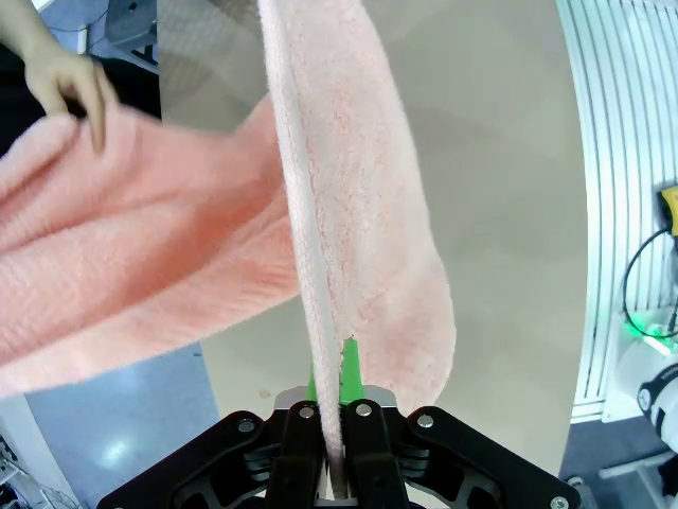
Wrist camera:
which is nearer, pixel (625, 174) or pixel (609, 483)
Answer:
pixel (625, 174)
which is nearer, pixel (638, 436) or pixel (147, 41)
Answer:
pixel (147, 41)
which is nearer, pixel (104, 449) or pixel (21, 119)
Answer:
pixel (21, 119)
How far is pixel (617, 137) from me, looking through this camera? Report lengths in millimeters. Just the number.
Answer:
515
